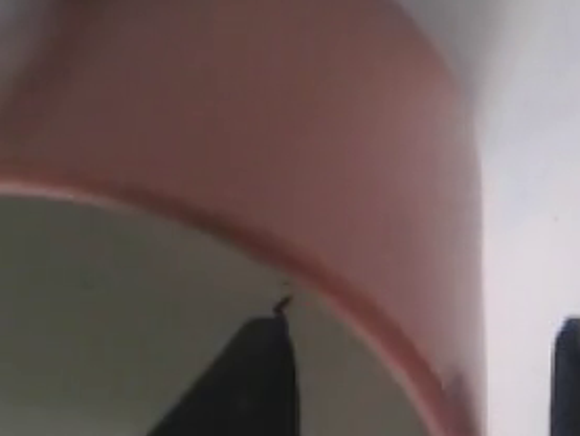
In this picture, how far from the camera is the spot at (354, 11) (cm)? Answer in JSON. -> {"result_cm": 15.1}
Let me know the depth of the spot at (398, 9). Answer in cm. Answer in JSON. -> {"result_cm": 16.6}
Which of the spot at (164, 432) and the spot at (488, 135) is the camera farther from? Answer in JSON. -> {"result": "spot at (488, 135)"}
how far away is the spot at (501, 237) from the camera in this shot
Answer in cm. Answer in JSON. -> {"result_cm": 18.3}
